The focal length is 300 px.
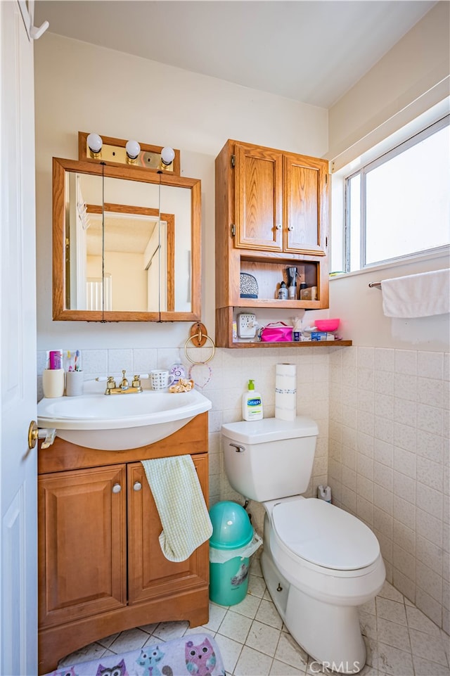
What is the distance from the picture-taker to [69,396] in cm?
133

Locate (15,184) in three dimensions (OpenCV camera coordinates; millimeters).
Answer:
(-505, -370, 729)

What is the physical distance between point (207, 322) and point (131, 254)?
20.2 inches

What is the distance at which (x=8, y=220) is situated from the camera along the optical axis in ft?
2.20

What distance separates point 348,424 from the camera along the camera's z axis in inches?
69.3

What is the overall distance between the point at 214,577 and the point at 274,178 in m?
1.92

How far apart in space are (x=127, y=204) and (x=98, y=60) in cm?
69

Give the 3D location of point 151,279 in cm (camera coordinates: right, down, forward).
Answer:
(-36, -29, 147)

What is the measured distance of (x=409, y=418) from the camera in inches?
54.6

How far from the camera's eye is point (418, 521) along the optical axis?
1.33m

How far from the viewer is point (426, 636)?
1203 millimetres

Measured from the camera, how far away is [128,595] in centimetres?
115

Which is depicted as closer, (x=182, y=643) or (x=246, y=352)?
(x=182, y=643)

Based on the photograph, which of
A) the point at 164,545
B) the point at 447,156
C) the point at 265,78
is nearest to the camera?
the point at 164,545

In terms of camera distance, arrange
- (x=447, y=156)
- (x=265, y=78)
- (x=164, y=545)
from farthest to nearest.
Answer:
(x=265, y=78) → (x=447, y=156) → (x=164, y=545)

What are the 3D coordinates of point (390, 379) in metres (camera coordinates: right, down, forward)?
(0.82, 0.20, 1.49)

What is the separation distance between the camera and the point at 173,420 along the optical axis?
3.53 feet

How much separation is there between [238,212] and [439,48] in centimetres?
105

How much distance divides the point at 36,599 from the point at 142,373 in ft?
2.84

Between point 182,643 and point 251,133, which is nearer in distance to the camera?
point 182,643

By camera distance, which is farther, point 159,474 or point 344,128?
point 344,128

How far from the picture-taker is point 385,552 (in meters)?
1.49

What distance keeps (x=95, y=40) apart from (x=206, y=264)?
1.13 meters
